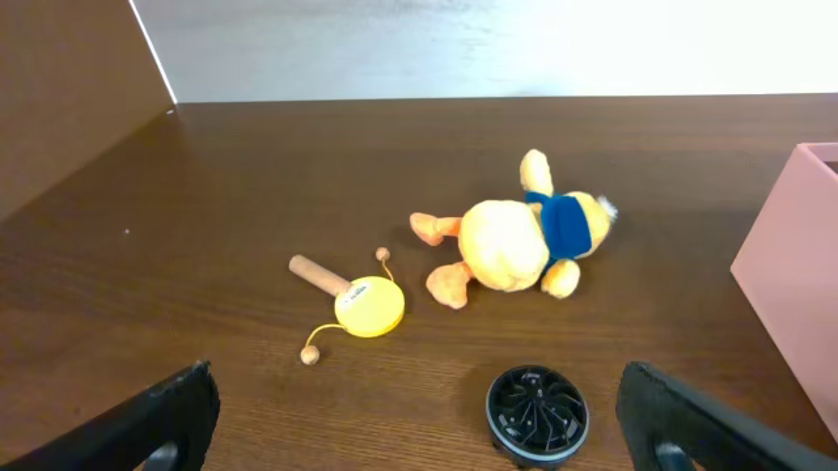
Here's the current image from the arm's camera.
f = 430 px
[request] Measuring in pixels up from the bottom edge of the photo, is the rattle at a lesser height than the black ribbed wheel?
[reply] no
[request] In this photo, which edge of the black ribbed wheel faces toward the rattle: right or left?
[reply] left
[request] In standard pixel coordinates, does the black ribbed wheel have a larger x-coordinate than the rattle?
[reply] yes
